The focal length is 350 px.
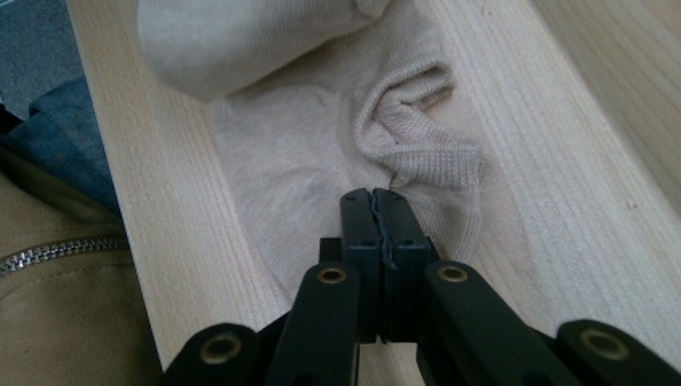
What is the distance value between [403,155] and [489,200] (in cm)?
3.6

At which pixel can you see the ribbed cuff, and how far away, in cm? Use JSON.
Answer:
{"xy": [432, 151], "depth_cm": 9.8}

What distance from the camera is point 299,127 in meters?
0.13

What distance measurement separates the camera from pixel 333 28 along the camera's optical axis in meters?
0.11

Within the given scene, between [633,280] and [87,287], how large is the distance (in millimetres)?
212

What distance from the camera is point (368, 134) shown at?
0.362ft

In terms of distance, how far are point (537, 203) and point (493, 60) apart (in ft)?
0.17

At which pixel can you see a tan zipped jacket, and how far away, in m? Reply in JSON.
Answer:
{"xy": [57, 266], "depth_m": 0.158}

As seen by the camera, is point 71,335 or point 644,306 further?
point 71,335

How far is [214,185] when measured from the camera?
12.7 centimetres

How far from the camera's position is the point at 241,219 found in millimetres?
123

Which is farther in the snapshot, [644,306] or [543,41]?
[543,41]

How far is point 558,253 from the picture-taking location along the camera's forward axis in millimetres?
108

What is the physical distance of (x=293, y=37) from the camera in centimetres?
10.7

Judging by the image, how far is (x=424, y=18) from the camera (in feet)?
0.42

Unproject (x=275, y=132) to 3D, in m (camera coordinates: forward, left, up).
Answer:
(0.128, 0.024, 0.022)

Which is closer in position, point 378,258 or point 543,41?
point 378,258

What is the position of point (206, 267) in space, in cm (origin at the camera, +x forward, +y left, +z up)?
(12.1, 4.7, -2.6)

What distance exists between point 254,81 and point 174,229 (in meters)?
0.06
